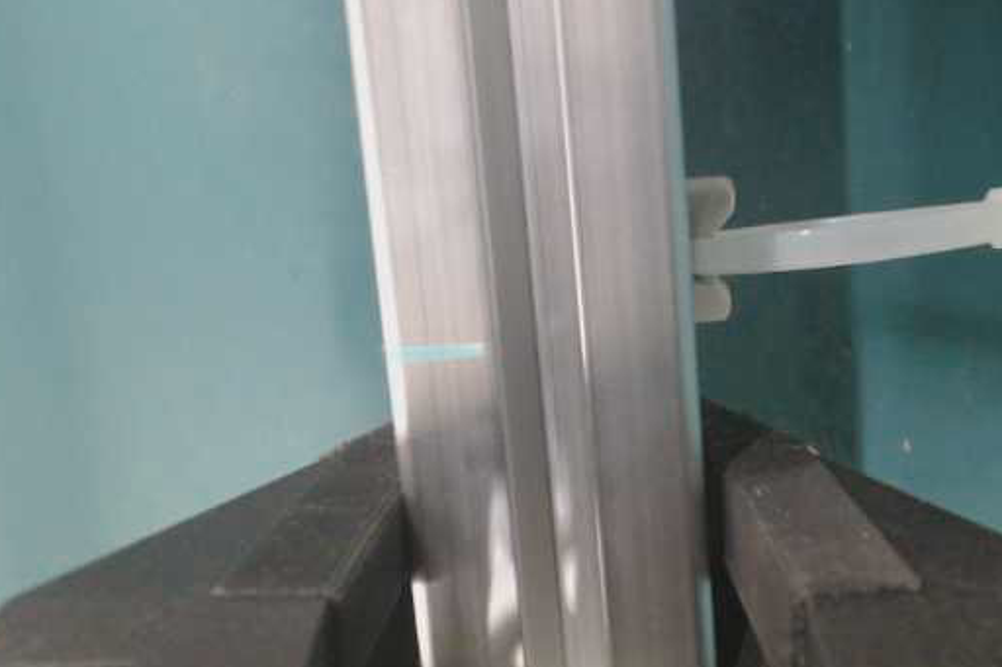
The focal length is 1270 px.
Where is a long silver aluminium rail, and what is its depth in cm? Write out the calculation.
Position in the image: (511, 16)
Edges: (388, 361), (690, 340)
Apparent size = √((690 − 388)² + (361 − 340)²) = 303 px
True size ≈ 2.7 cm
Distance = focal length × true size / apparent size = 1270 × 2.7 / 303 = 11.3 cm
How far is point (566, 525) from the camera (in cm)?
11.7
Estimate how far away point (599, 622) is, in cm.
11.7
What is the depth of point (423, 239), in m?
0.11
